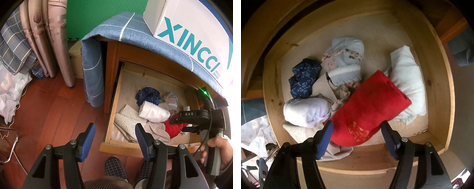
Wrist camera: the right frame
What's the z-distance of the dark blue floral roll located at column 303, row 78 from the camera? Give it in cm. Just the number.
16.4
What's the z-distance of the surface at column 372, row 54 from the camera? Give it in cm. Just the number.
16.4
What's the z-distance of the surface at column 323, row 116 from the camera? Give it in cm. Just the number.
16.0
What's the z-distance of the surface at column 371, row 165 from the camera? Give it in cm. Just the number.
11.8
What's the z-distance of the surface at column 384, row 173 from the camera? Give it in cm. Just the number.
9.5
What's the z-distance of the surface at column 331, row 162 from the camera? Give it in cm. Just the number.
13.8
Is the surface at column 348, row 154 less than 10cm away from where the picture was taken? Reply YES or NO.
NO
